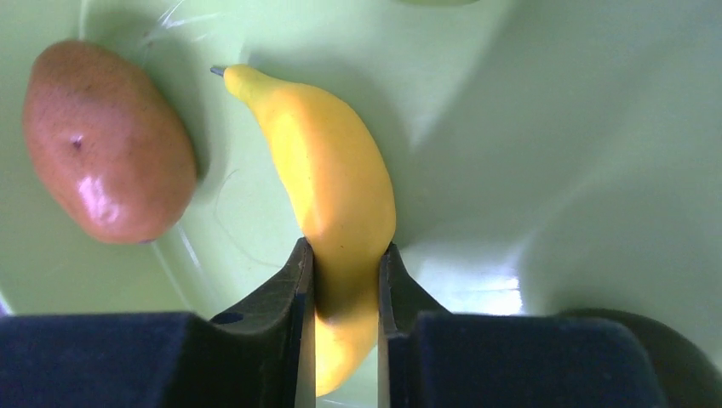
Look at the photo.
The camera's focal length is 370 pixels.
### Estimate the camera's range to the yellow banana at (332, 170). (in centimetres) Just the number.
11.8

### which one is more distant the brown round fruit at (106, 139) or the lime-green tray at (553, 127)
brown round fruit

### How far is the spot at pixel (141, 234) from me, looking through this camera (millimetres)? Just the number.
168

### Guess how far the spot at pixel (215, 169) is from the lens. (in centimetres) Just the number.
18.6

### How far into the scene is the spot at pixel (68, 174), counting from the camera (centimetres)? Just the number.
14.9

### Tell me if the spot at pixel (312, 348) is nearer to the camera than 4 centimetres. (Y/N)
N

